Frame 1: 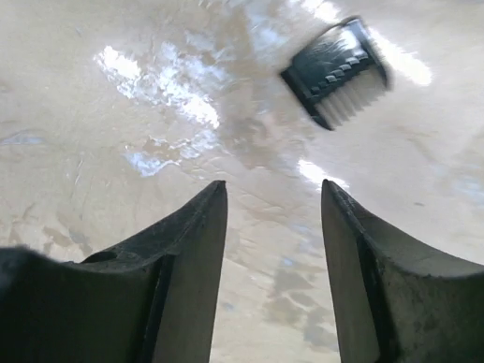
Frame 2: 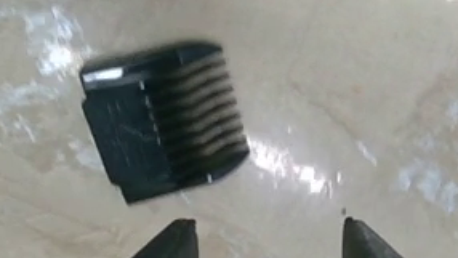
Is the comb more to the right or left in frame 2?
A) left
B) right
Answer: A
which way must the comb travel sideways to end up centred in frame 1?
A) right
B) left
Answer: B
